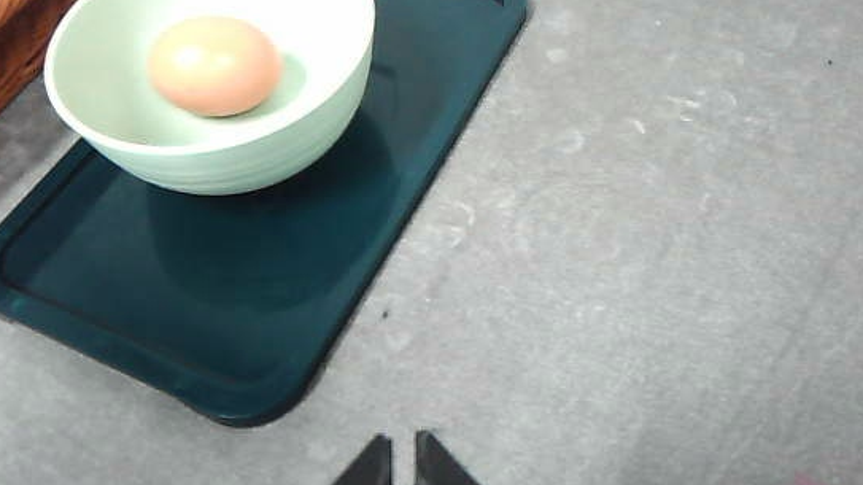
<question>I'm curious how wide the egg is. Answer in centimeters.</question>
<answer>5.7</answer>
